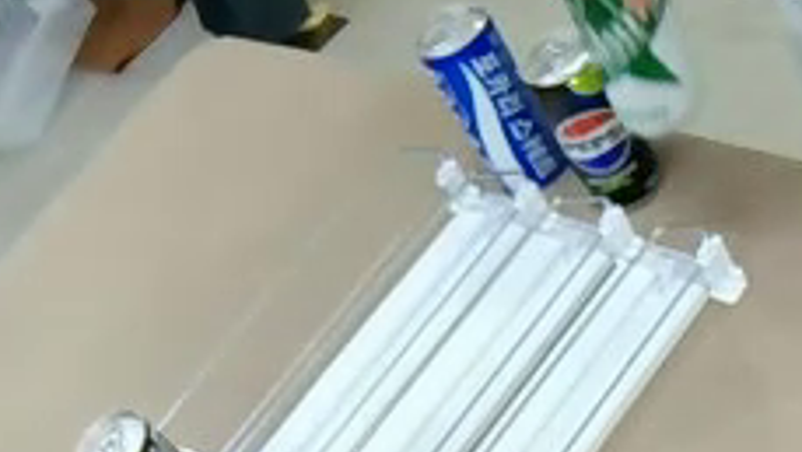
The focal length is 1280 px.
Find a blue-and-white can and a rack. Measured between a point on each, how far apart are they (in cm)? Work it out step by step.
Blue-and-white can: at (464, 47), depth ≈ 76.8 cm
Rack: at (425, 429), depth ≈ 75.9 cm
Offset across the image ≈ 23.5 cm
Depth offset = 76.8 - 75.9 = 0.9 cm
Total distance = √(offset across the image² + depth offset²) = √(23.5² + 0.9²) = 23.5 cm
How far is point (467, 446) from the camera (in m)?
0.74
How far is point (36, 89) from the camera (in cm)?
325.8
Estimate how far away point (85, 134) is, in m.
3.19
